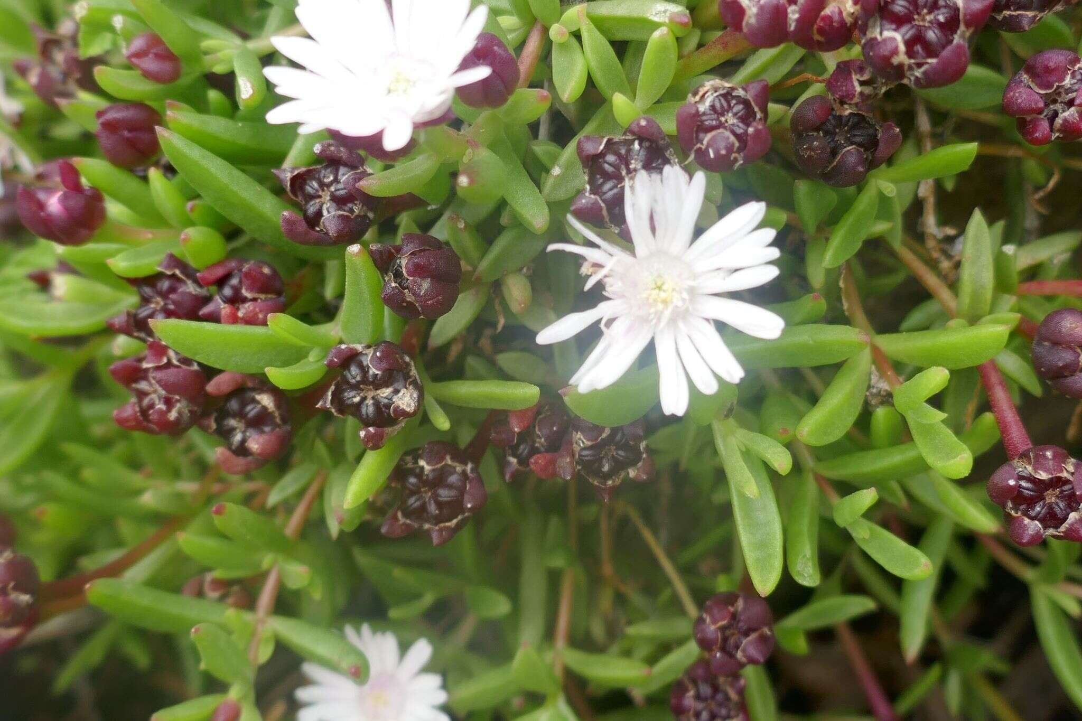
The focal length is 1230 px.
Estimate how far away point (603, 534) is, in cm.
16.9
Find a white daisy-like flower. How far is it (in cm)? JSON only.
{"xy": [671, 289], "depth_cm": 12.2}
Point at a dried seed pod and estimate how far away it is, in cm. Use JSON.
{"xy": [840, 141], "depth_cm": 12.6}
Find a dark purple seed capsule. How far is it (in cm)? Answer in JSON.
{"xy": [618, 170], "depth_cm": 12.2}
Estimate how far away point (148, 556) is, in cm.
16.5
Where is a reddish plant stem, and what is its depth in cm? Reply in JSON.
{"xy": [1004, 411], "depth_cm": 13.0}
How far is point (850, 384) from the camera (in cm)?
13.1
